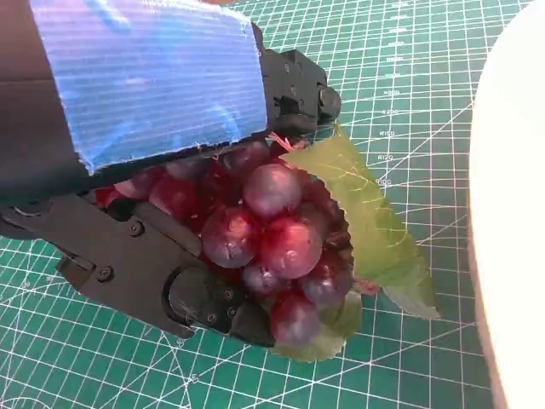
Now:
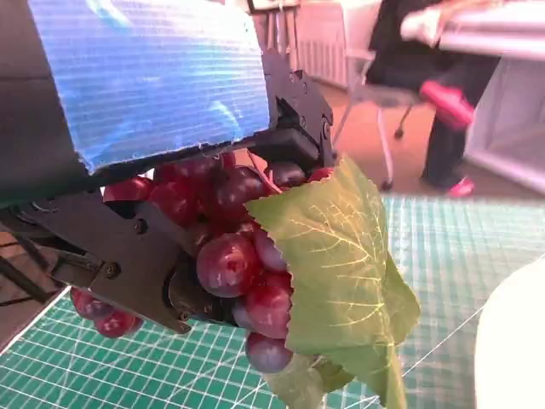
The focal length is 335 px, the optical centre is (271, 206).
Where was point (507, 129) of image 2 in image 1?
out of view
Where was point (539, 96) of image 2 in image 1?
out of view
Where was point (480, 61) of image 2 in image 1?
out of view
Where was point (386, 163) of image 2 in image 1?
out of view
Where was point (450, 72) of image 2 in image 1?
out of view
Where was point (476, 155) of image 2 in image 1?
out of view
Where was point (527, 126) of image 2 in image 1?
out of view
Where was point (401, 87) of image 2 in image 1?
out of view
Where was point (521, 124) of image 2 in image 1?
out of view
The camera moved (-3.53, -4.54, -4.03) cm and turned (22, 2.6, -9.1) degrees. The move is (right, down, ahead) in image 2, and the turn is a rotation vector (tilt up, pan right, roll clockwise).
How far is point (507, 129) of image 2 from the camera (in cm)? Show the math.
In image 1: out of view, so can't triangulate
Depth by eye ~ 166.7 cm
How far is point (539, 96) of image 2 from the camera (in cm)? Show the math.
In image 1: out of view, so can't triangulate
Depth by eye ~ 150.2 cm
